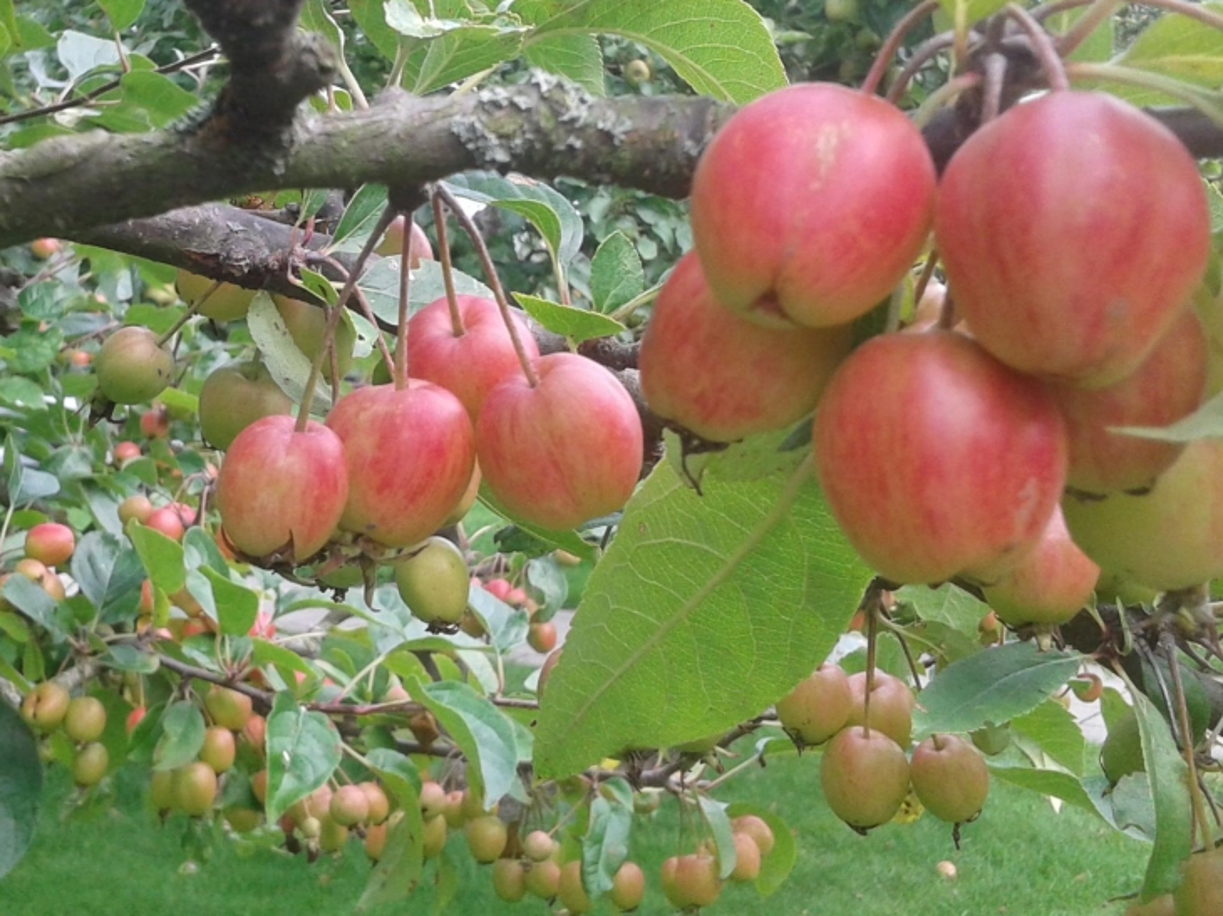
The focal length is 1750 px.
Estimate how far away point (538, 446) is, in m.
0.321
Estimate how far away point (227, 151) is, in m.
0.221
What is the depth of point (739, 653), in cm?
32.0
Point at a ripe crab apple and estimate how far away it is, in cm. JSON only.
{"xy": [1073, 235], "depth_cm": 19.7}
